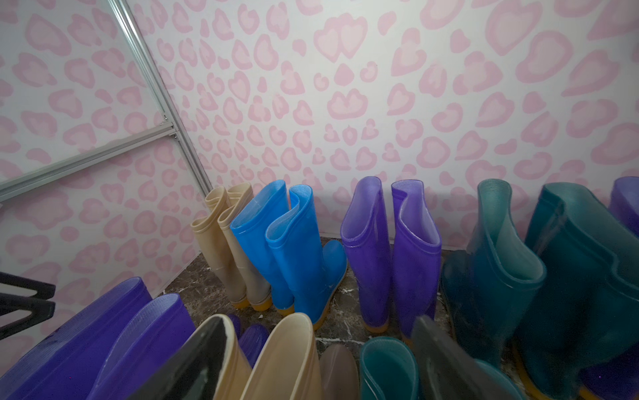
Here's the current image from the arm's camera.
The displacement from the fingertips to the beige boot seen at [285, 375] in the end-effector frame is 32 millimetres to the left, 150 millimetres down and 60 millimetres forward.
To bring the tool in line with the glossy dark teal rubber boot seen at [493, 277], nudge it right.
Along the gripper's pointing direction, the purple rain boot seen at [364, 225] lies ahead of the fingertips by 211 millimetres.
The lateral shift required before the jaws line up with the purple rain boot seen at [364, 225] is 67 millimetres to the right.
